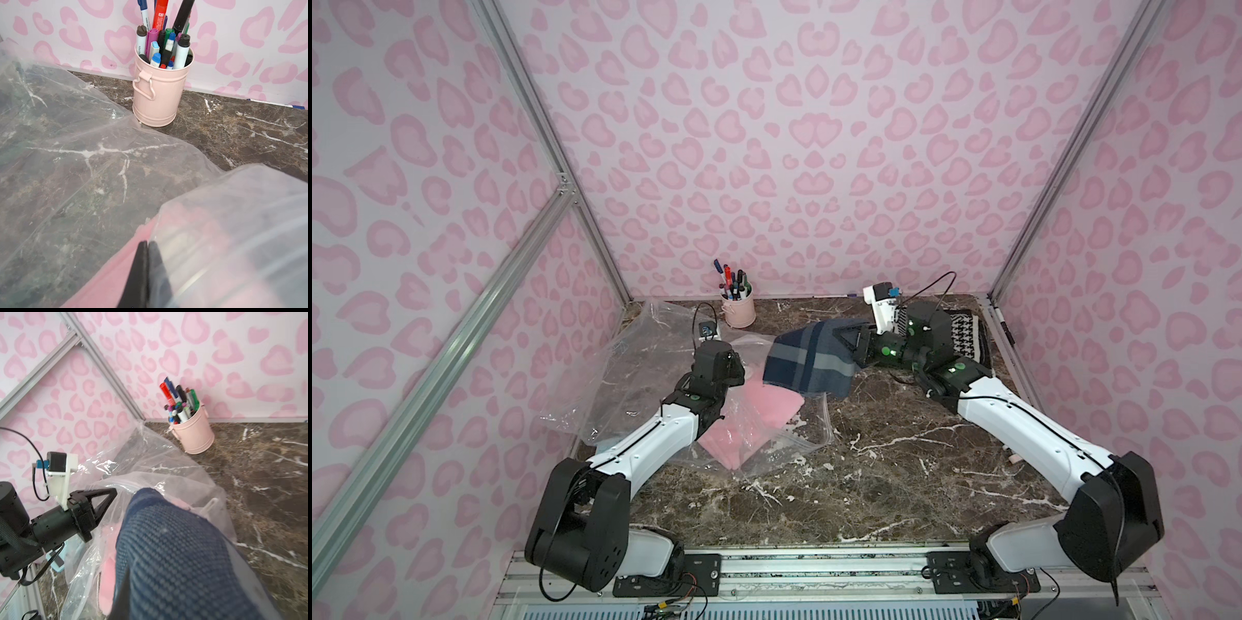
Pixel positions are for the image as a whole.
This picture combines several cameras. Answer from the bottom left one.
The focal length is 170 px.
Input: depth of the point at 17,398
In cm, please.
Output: 50.4 cm.
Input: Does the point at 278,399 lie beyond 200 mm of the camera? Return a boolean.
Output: True
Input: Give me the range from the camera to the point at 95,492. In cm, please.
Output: 31.4 cm.
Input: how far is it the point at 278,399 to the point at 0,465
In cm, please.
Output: 82.2 cm.
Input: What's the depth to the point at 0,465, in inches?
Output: 21.1 in.
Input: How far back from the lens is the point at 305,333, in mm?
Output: 320 mm.
